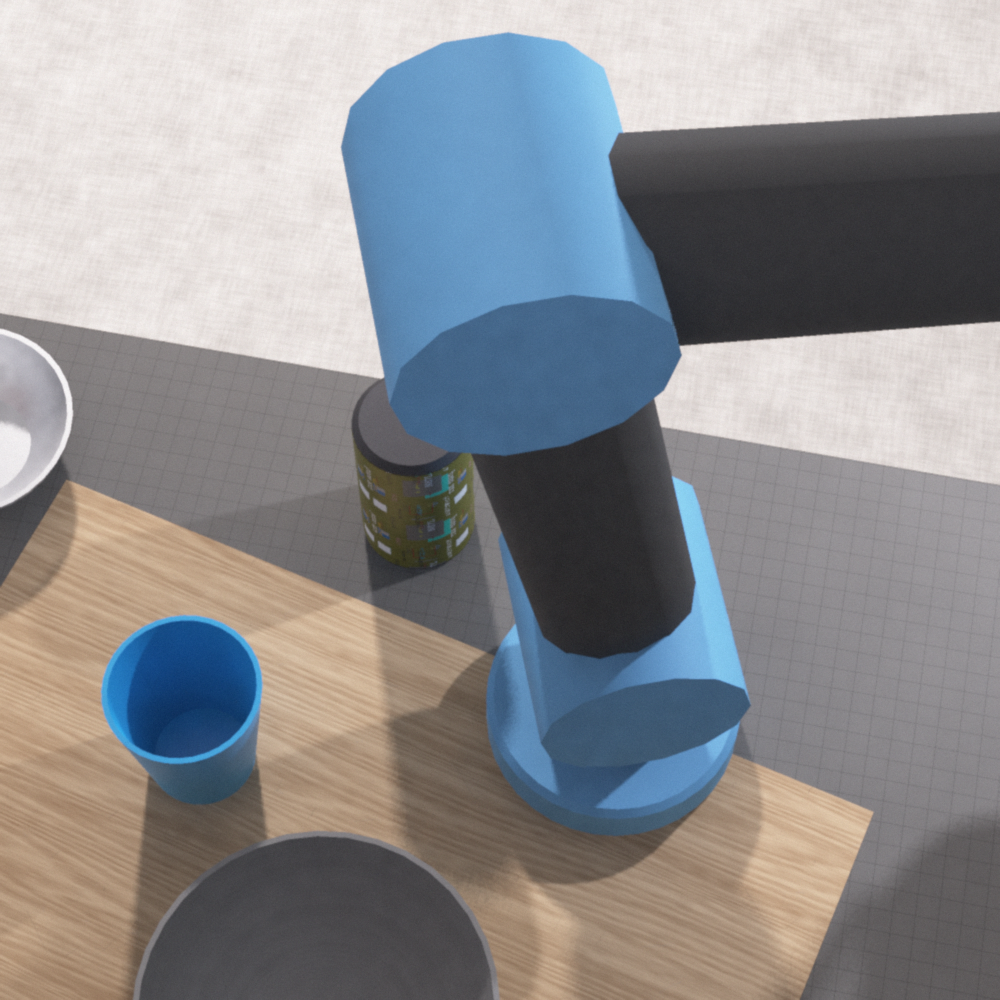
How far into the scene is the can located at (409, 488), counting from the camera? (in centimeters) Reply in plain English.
About 124 centimetres.
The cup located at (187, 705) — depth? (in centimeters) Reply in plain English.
Around 128 centimetres.
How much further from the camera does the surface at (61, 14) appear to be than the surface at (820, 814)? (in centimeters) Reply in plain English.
Looks like 144 centimetres.
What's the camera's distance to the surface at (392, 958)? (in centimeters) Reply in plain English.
Around 121 centimetres.
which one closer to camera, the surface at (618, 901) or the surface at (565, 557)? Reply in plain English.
The surface at (565, 557), by the look of it.
